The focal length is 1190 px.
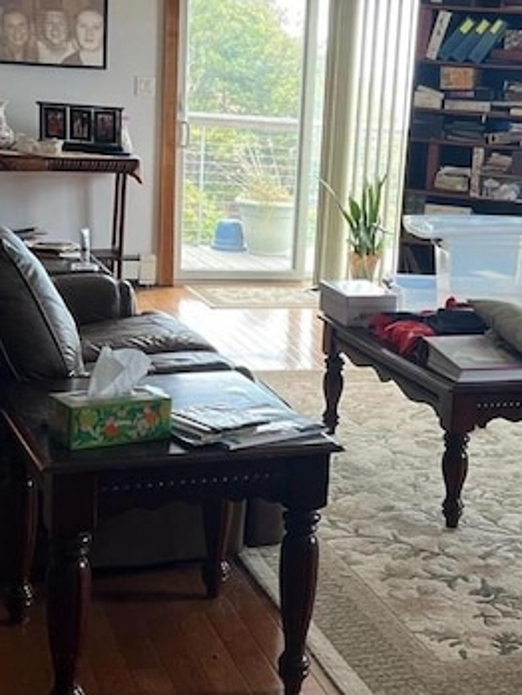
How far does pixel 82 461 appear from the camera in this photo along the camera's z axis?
231cm

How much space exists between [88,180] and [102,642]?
482 centimetres

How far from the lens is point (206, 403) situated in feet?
9.05

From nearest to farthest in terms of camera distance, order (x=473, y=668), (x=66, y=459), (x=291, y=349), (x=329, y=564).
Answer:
(x=66, y=459) < (x=473, y=668) < (x=329, y=564) < (x=291, y=349)

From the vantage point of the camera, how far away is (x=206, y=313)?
21.8ft

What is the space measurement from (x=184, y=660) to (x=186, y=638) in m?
0.11

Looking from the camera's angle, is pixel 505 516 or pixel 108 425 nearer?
pixel 108 425

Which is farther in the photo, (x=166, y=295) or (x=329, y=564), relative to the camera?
(x=166, y=295)

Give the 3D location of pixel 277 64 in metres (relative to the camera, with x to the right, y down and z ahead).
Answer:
(0.11, -1.78, 7.47)

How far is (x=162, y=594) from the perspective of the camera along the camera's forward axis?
3.11 meters

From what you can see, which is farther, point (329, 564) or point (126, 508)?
point (329, 564)

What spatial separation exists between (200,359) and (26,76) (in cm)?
410

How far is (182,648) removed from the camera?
2816 millimetres

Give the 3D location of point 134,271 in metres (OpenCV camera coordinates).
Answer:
(-0.77, -0.47, 7.41)

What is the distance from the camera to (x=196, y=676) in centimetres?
269

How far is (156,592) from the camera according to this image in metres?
3.13

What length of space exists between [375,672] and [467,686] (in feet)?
0.69

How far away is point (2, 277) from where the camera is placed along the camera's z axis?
2866 millimetres

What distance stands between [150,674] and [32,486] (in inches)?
20.4

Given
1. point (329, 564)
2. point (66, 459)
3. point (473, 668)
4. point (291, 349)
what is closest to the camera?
point (66, 459)

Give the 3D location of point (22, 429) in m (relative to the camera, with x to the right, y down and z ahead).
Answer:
(-0.50, 0.17, 2.57)

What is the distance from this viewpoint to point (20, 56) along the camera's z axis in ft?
23.0

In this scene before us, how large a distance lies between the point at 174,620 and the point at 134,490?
28.2 inches
